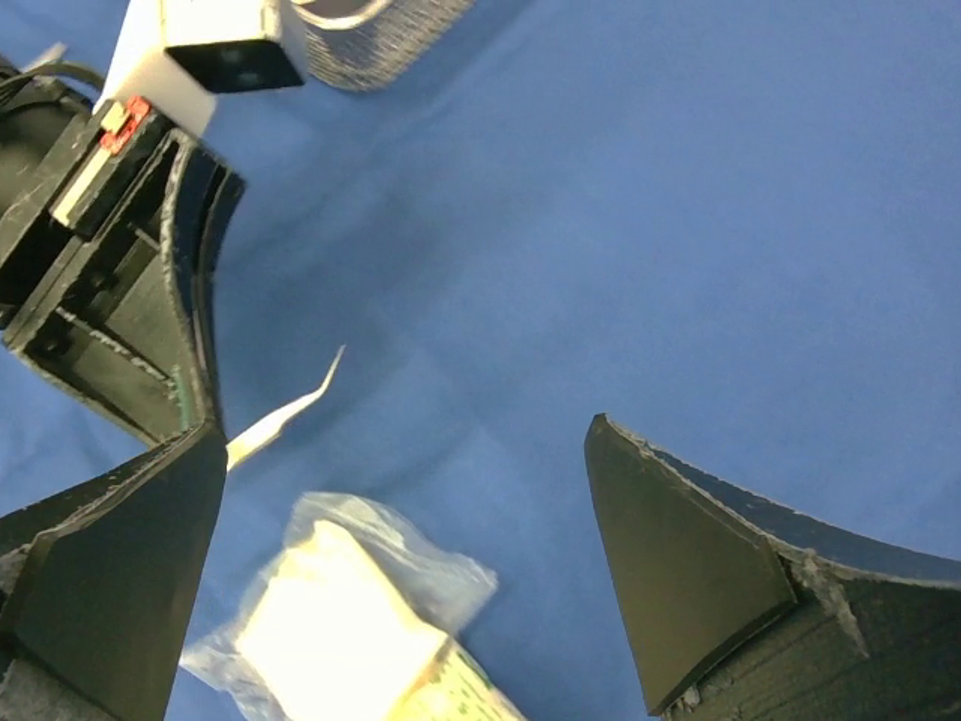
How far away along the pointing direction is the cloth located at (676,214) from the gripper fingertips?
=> 20.0 centimetres more.
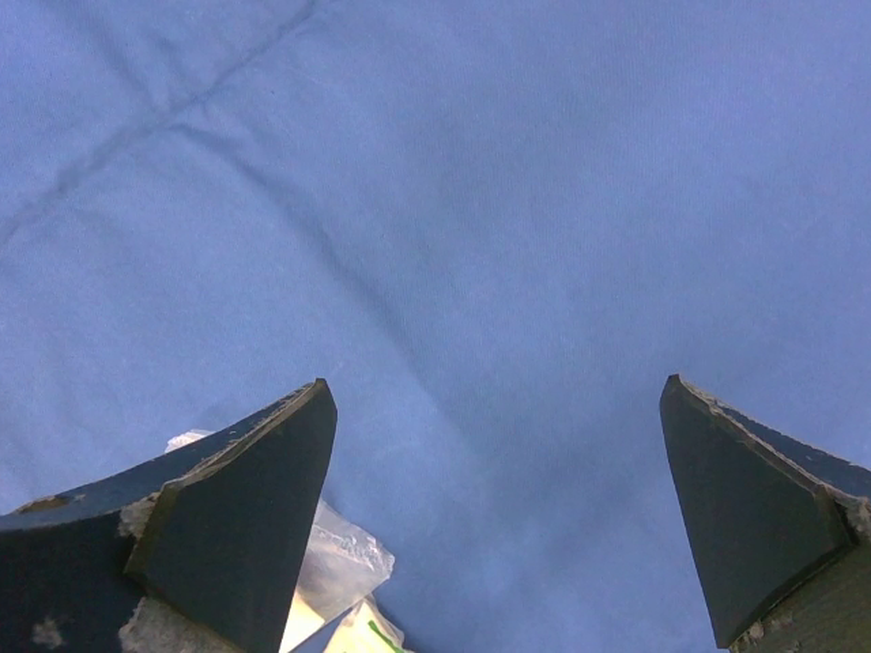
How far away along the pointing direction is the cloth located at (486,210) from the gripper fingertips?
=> 11.8 centimetres more.
